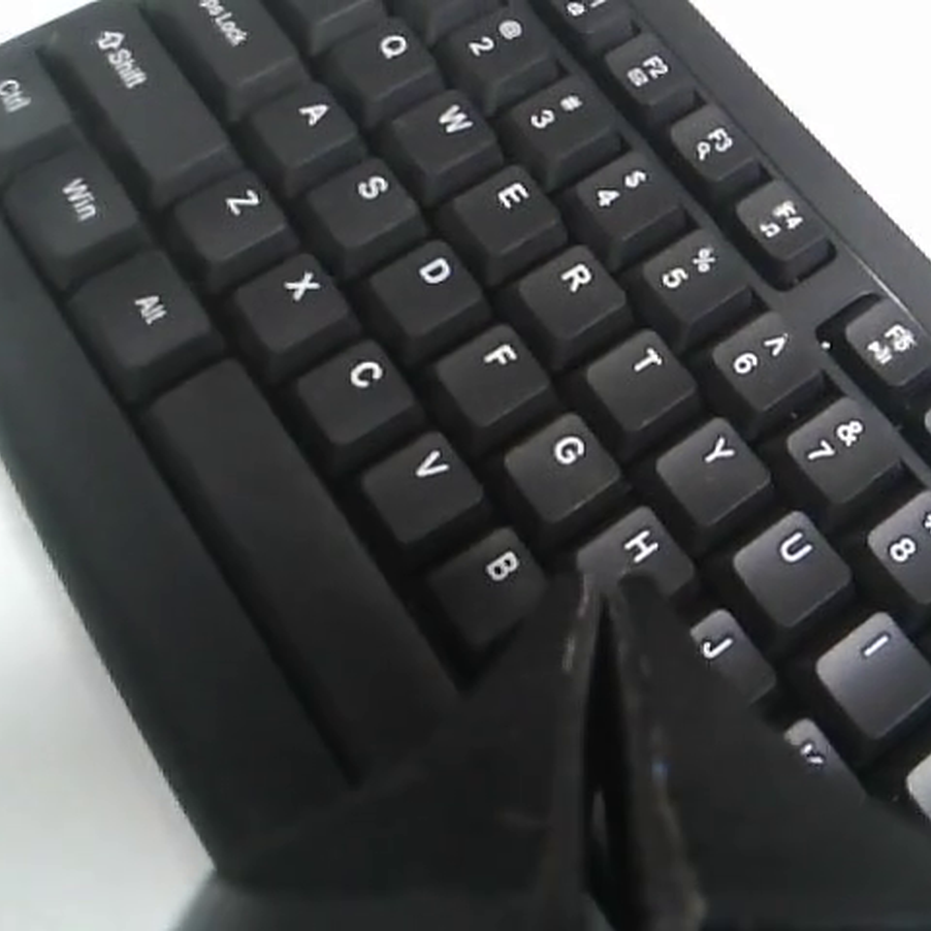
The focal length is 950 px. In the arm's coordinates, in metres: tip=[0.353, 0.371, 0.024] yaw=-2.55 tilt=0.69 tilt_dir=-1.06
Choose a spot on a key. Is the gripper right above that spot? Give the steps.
Key: at (148, 330)
Going straight down, the gripper lands at: (587, 699)
Error right in the picture ≈ -0.070 m
Error up in the picture ≈ 0.054 m
Picture right, in the arm's axes = (cos(yaw), sin(yaw)) = (cos(-2.55), sin(-2.55)) = (-0.830, -0.558)
Picture up, in the arm's axes = (-sin(yaw), cos(yaw)) = (0.558, -0.830)
Move = error right · picture right + error up · picture up = -0.070 · (-0.830, -0.558) + 0.054 · (0.558, -0.830) = (0.088, -0.006) m
Goal = tip + move = (0.353, 0.371) + (0.088, -0.006) = (0.441, 0.365) m
Length of the move = √(0.088² + (-0.006)²) = 0.088 m
Lined up (within 0.02 m)? 0.088 ≥ 0.02, so no
